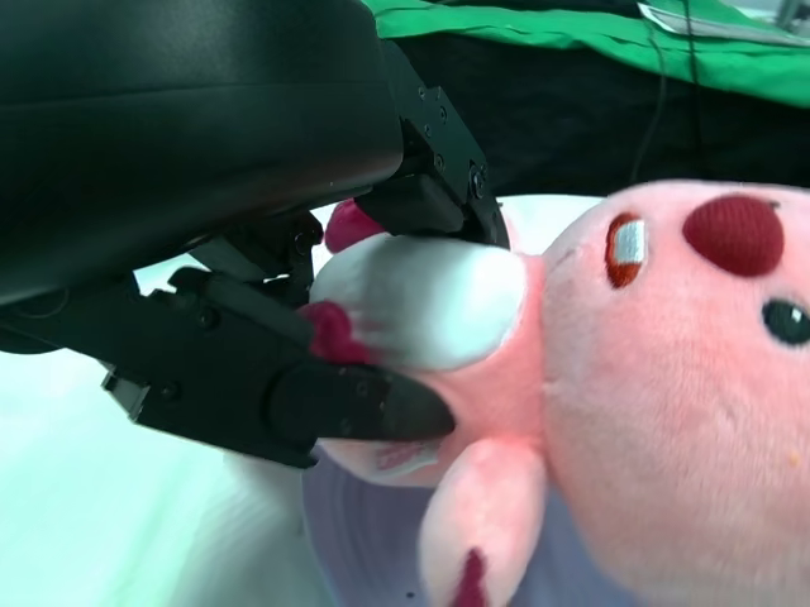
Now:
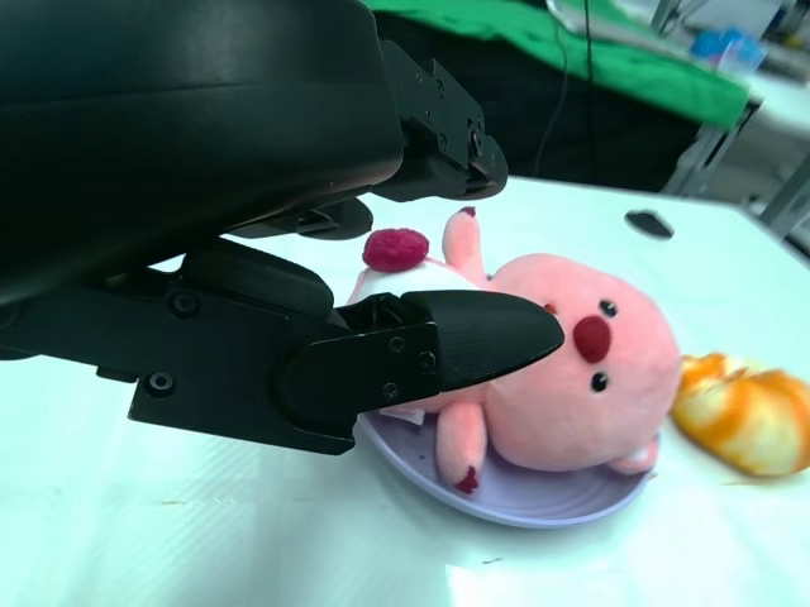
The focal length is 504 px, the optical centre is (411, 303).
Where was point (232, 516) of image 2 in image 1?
out of view
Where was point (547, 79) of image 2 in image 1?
[639, 85]
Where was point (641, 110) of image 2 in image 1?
[764, 112]
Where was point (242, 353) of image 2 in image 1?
on the gripper
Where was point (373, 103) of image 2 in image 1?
on the gripper
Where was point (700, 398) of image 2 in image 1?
out of view
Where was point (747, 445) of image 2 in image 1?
out of view
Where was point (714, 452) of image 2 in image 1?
out of view
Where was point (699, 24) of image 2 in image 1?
out of view
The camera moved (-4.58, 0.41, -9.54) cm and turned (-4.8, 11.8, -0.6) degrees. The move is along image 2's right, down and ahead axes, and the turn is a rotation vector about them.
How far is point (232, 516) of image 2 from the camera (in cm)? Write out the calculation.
Same point in image 1: out of view, so can't triangulate
Depth ≈ 24.3 cm
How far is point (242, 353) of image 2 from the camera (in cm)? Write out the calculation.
Same point in image 1: it moves with the camera, so can't triangulate
Depth ≈ 9.1 cm
